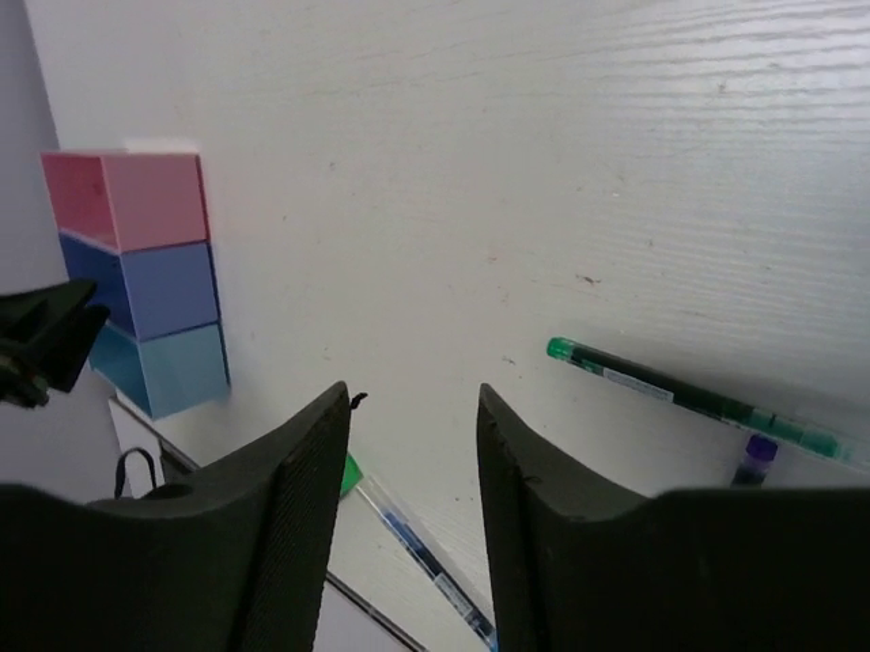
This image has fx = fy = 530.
From the jaws, how far left or right is the green pen near x=693, y=394?
[A] 10.6 centimeters to the left
[B] 10.6 centimeters to the right
B
How far are the tips of the gripper jaws from the purple-capped pen near x=755, y=455?
[A] 1.4 centimeters
[B] 3.0 centimeters
[C] 6.4 centimeters
[D] 13.7 centimeters
D
How much reach is still needed along the approach axis to get level with the thin blue-white pen near x=422, y=550?
[A] 0.4 centimeters
[B] 0.8 centimeters
[C] 3.1 centimeters
[D] 1.5 centimeters
C
